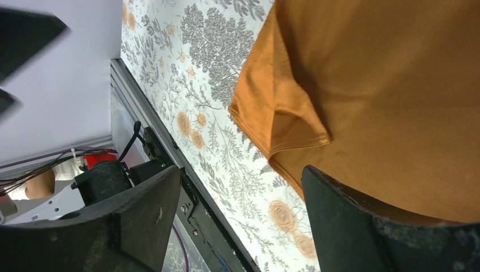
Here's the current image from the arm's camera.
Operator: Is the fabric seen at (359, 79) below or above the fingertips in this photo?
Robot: Above.
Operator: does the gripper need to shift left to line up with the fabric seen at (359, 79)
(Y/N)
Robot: N
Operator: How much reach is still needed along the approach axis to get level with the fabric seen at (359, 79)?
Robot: 6.8 centimeters.
